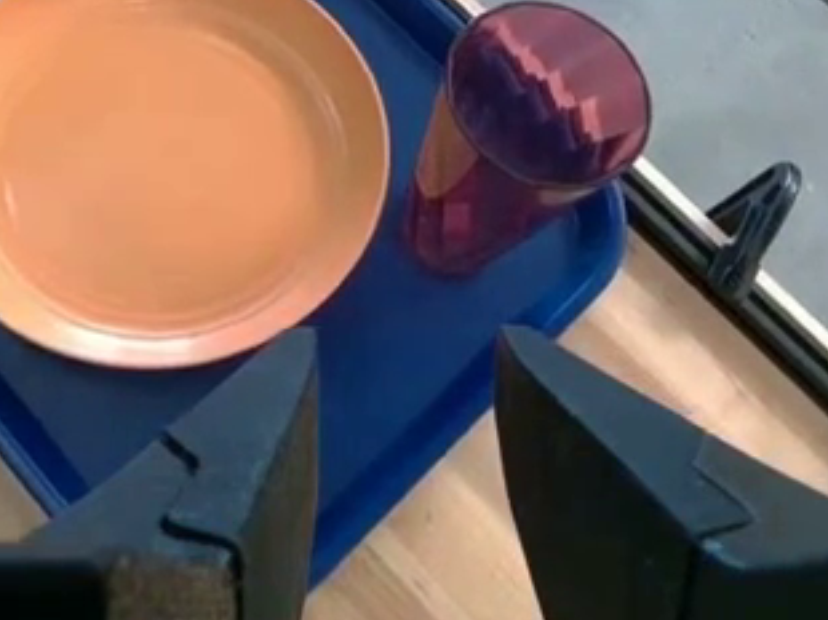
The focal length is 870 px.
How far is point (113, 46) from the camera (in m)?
0.511
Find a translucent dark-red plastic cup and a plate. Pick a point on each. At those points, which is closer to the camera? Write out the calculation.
Translucent dark-red plastic cup: at (540, 118), depth ≈ 35.6 cm
Plate: at (153, 126), depth ≈ 49.8 cm
Compare the depths: 35.6 < 49.8
Answer: translucent dark-red plastic cup
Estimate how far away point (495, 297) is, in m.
0.494
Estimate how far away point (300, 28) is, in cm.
51.3
